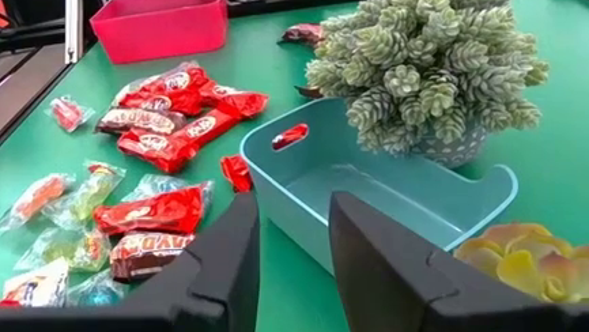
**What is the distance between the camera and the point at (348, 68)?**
roughly 28.2cm

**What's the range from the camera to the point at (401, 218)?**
roughly 30.9cm

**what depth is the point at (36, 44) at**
roughly 74.7cm

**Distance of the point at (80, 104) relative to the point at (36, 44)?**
roughly 34.2cm

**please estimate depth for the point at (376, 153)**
roughly 33.6cm

